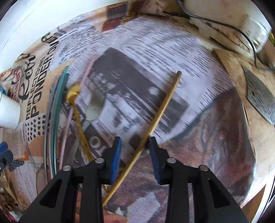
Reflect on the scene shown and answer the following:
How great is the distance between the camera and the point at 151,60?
0.16m

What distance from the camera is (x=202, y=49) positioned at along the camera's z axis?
161 mm

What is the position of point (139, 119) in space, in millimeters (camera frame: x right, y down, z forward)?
(3, 10, 135)

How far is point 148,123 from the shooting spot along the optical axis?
0.438 feet

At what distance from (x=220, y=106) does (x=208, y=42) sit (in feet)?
0.51

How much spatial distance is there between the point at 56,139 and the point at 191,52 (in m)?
0.28

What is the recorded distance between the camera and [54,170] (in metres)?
0.12

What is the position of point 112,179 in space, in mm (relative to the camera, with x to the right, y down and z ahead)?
(-17, 47, 63)

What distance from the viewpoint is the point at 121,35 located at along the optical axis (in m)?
0.19

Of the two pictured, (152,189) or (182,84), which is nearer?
(152,189)

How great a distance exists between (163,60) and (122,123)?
11.8 cm

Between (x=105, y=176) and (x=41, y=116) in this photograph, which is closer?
(x=105, y=176)

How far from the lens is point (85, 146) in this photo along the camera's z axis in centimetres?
12.8

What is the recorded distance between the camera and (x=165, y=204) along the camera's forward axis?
0.10m

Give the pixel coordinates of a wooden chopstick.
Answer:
(160, 111)

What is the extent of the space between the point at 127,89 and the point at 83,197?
13.5 cm

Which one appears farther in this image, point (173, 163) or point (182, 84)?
point (182, 84)

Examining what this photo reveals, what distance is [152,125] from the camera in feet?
0.42

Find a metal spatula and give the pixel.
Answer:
(260, 96)
